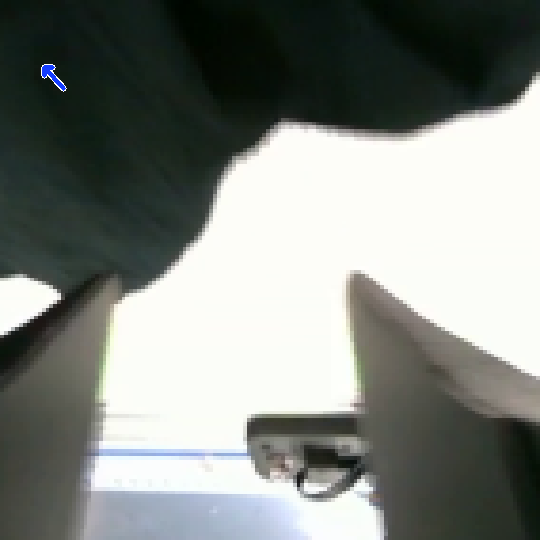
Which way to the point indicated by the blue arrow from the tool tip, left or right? left
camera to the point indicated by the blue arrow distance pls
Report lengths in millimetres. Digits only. 142
